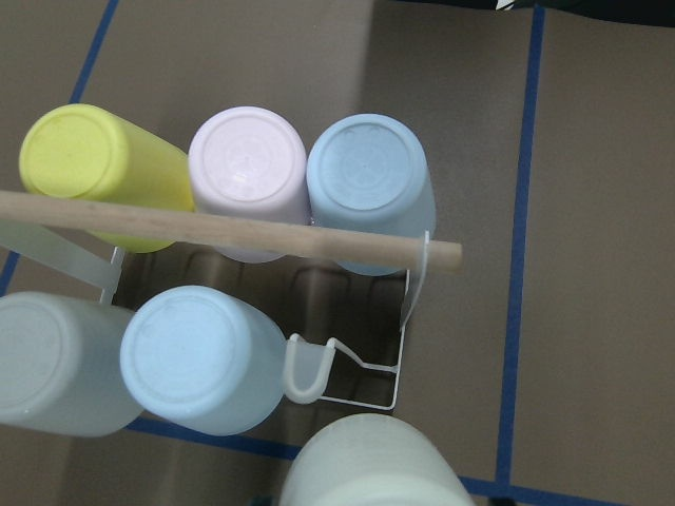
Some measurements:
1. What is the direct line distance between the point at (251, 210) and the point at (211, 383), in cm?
approx. 8.1 centimetres
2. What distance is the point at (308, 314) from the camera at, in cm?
approx. 37.2 centimetres
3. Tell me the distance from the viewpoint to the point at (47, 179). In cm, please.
approx. 24.1 centimetres
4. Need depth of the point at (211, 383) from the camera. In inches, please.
approx. 8.1 inches
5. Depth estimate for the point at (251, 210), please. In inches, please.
approx. 9.2 inches
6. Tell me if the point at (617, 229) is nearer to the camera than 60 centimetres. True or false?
true
